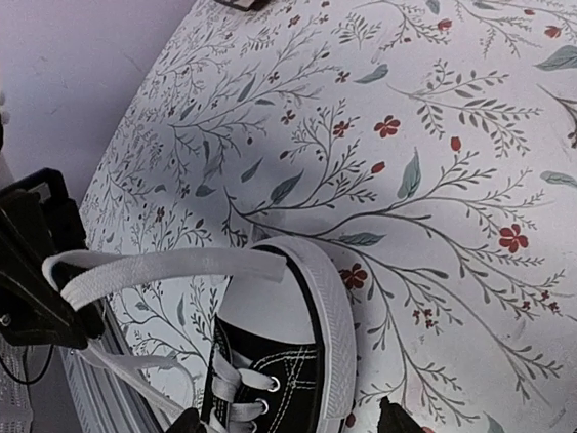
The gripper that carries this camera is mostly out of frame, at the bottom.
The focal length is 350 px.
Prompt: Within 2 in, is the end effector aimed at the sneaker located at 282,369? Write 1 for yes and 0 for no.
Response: 1

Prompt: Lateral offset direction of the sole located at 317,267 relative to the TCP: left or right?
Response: right

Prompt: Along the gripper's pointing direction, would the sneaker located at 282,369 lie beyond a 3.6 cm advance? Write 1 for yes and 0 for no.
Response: 1

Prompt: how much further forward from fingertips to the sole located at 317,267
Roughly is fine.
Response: 4 in

